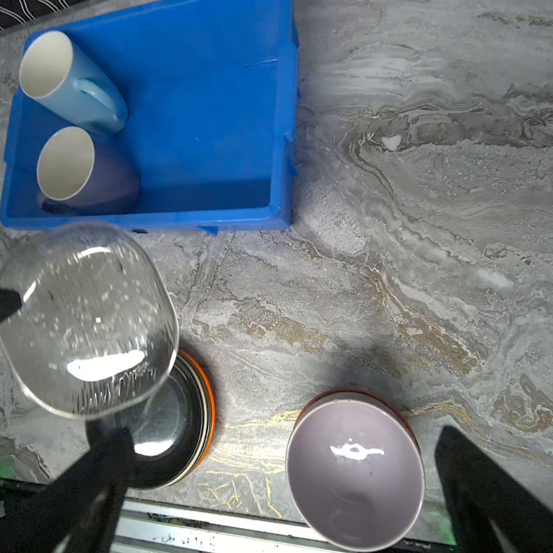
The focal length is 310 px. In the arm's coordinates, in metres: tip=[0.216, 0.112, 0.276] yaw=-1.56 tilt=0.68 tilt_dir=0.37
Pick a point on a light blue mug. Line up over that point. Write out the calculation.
Light blue mug: at (64, 81)
Going straight down, the gripper lands at: (346, 356)
Offset right in the image ~ -0.302 m
Offset up in the image ~ 0.296 m
Image right, in the arm's axes = (cos(yaw), sin(yaw)) = (cos(-1.56), sin(-1.56)) = (0.011, -1.000)
Image up, in the arm's axes = (-sin(yaw), cos(yaw)) = (1.000, 0.011)
Move = offset right * image right + offset up * image up = -0.302 * (0.011, -1.000) + 0.296 * (1.000, 0.011) = (0.293, 0.305) m
Target = tip + move = (0.216, 0.112) + (0.293, 0.305) = (0.509, 0.417) m
Distance to move = sqrt(0.293**2 + 0.305**2) = 0.423 m
Lined up before moving (within 0.02 m)? 0.423 >= 0.02, so no
